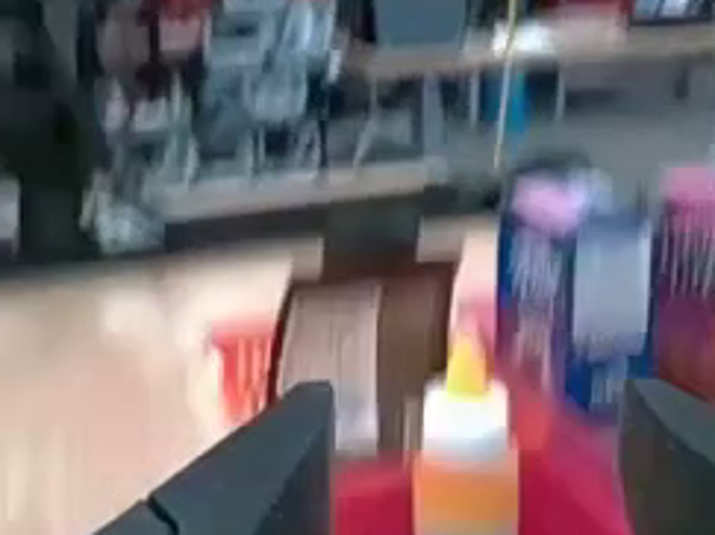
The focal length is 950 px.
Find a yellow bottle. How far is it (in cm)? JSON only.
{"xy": [466, 465], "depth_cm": 29.5}
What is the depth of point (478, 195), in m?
0.811
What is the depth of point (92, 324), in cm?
62.9
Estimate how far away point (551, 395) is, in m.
0.415
